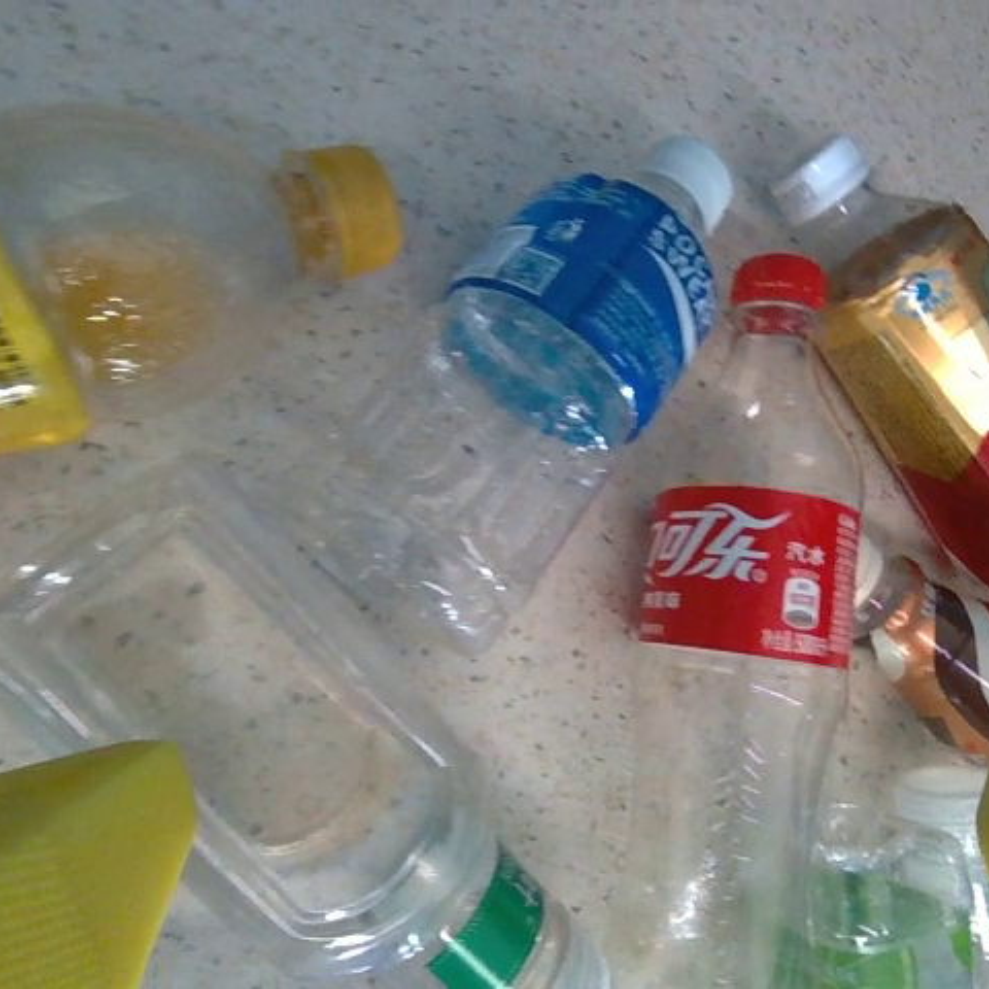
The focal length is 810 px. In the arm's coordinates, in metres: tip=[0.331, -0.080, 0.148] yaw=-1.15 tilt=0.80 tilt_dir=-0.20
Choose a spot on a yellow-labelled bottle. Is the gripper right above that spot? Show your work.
Yellow-labelled bottle: pixel (108, 256)
Going straight down, the gripper lands at: (319, 689)
Gap right in the image ≈ -0.055 m
Gap up in the image ≈ 0.085 m
Image right, in the arm's axes = (cos(yaw), sin(yaw)) = (cos(-1.15), sin(-1.15)) = (0.408, -0.913)
Image up, in the arm's axes = (-sin(yaw), cos(yaw)) = (0.913, 0.408)
Move = gap right × image right + gap up × image up = -0.055 × (0.408, -0.913) + 0.085 × (0.913, 0.408) = (0.055, 0.085) m
New position = tip + move = (0.331, -0.080) + (0.055, 0.085) = (0.386, 0.005) m
Distance to move = √(0.055² + 0.085²) = 0.101 m
Lined up (within 0.02 m)? 0.101 ≥ 0.02, so no
